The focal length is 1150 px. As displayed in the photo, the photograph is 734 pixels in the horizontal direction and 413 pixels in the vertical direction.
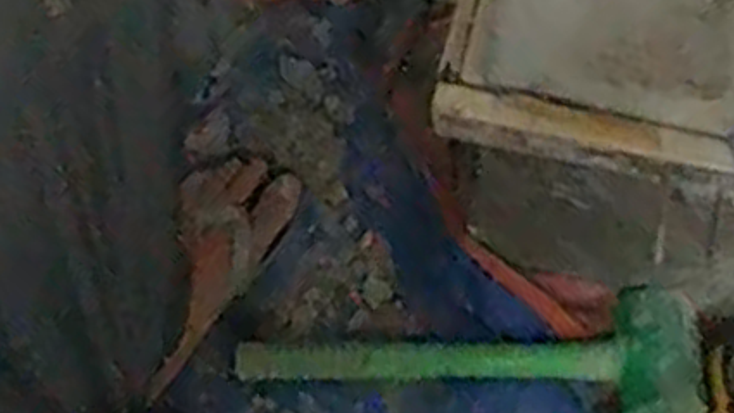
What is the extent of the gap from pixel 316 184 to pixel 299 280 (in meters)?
0.085

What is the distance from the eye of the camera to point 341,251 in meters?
0.948

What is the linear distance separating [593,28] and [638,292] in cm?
43.0

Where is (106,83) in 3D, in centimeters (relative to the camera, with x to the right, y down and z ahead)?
(-12.7, -6.0, 56.0)

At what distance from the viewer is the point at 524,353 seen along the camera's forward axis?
89.9 cm

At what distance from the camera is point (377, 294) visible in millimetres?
936

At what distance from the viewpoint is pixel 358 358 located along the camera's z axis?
922mm

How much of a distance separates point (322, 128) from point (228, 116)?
8.0 cm

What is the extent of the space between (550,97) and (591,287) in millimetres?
369

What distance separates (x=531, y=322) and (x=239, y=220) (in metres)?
0.249

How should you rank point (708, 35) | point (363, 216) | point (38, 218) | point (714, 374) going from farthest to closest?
point (363, 216), point (714, 374), point (38, 218), point (708, 35)

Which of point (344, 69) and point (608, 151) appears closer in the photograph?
point (608, 151)

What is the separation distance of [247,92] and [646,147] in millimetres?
502

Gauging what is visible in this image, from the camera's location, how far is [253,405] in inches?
36.08

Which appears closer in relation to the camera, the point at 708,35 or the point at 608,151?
the point at 708,35

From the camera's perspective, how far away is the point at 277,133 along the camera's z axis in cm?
98.3

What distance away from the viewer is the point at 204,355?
0.928m

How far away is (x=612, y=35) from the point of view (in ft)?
1.579

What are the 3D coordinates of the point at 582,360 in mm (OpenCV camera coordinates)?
(167, 119, 882)

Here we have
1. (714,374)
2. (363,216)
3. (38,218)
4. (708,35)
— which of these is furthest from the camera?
(363,216)

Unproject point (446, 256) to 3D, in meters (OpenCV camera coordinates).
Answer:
(0.064, 0.041, 0.928)

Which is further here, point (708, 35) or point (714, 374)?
point (714, 374)

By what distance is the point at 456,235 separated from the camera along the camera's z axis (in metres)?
0.926
